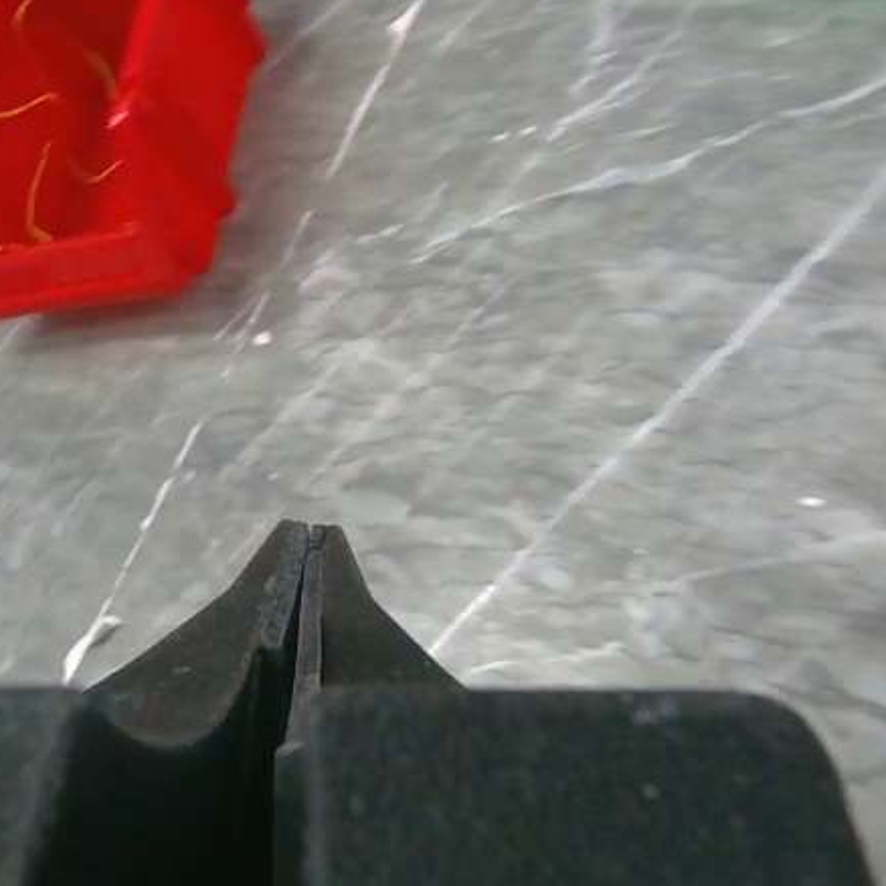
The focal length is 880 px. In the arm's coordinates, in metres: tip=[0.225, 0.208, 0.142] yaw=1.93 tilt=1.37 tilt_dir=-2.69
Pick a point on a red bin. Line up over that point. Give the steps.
Red bin: pixel (71, 201)
Going straight down, the gripper lands at: (515, 687)
Gap right in the picture ≈ -0.197 m
Gap up in the picture ≈ 0.247 m
Picture right, in the arm's axes = (cos(yaw), sin(yaw)) = (cos(1.93), sin(1.93)) = (-0.352, 0.936)
Picture up, in the arm's axes = (-sin(yaw), cos(yaw)) = (-0.936, -0.352)
Move = gap right × picture right + gap up × picture up = -0.197 × (-0.352, 0.936) + 0.247 × (-0.936, -0.352) = (-0.162, -0.271) m
New position = tip + move = (0.225, 0.208) + (-0.162, -0.271) = (0.063, -0.063) m
Distance to move = √((-0.162)² + (-0.271)²) = 0.316 m
Lined up before moving (within 0.02 m)? 0.316 ≥ 0.02, so no
